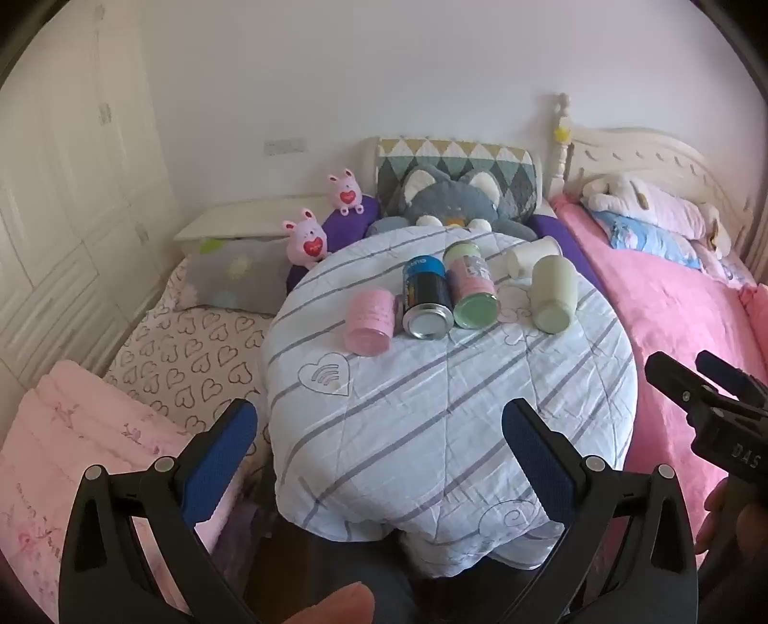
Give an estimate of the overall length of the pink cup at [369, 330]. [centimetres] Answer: 8.4 cm
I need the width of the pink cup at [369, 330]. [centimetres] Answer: 5.8 cm
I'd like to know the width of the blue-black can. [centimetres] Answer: 5.8 cm
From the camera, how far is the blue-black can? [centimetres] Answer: 35.4 cm
